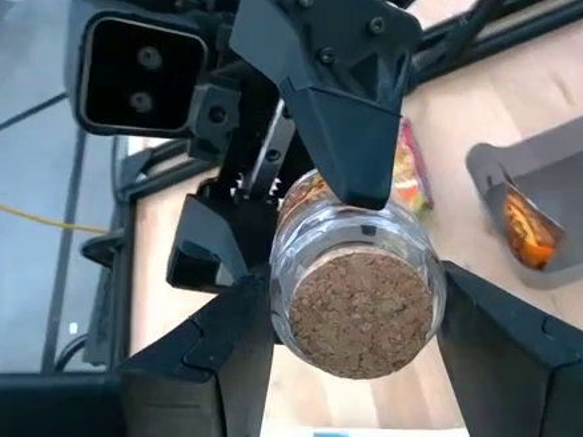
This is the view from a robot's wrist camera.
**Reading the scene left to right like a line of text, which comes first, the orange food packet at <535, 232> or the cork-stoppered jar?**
the cork-stoppered jar

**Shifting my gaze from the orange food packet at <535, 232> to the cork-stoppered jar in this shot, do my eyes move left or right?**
left

